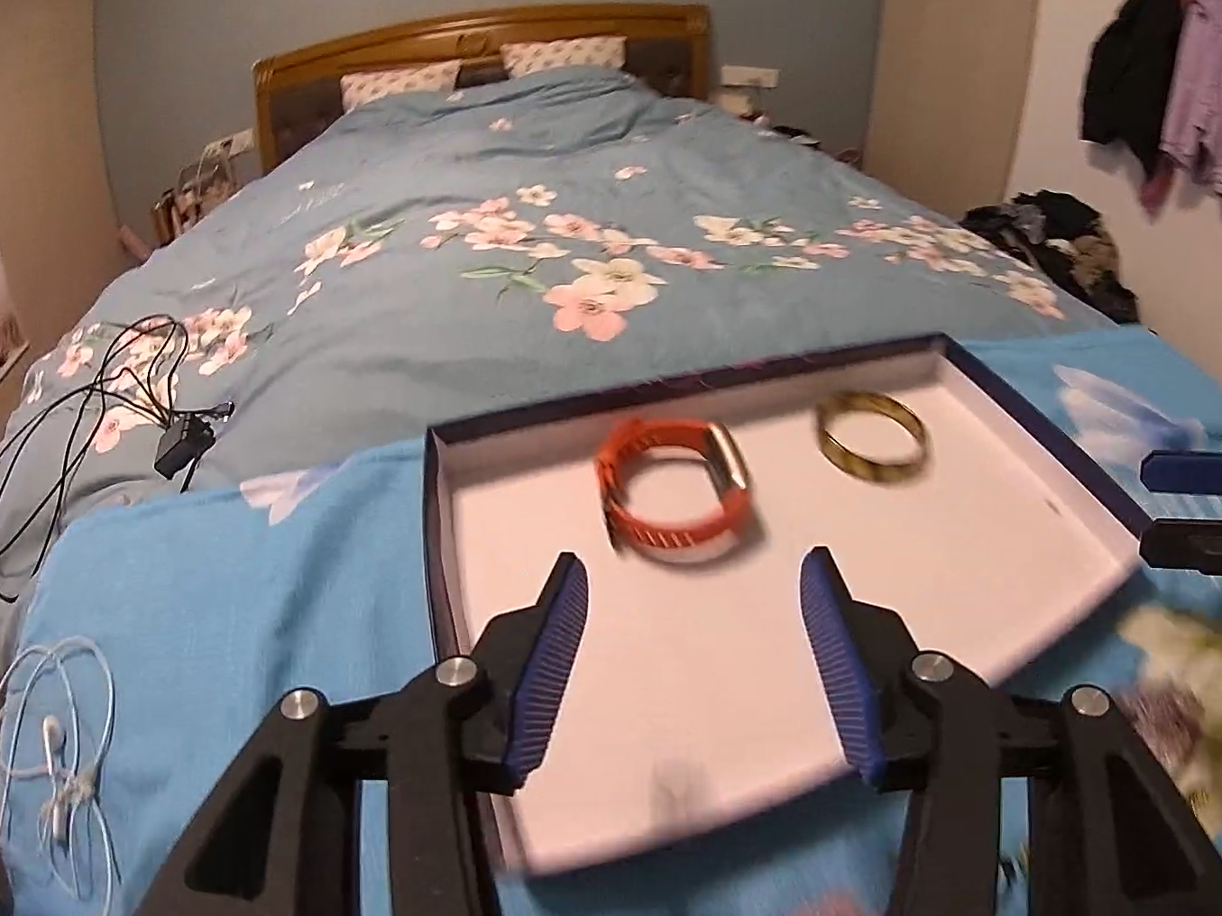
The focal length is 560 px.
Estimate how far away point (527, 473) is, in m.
0.248
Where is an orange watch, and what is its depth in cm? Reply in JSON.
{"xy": [638, 436], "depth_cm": 25.1}
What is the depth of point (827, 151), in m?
2.371
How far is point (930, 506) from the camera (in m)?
0.246
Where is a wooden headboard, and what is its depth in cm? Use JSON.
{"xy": [668, 37], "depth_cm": 175.4}
